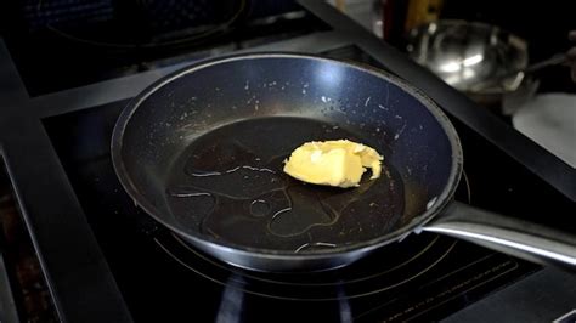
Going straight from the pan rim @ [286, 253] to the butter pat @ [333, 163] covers 5.3 inches.
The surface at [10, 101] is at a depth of 31.0 inches.
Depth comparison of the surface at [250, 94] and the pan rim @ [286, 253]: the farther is the surface at [250, 94].
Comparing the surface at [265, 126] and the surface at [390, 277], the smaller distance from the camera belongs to the surface at [390, 277].
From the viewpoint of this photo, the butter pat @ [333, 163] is 27.6 inches away.
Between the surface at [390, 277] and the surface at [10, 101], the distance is 14.2 inches.
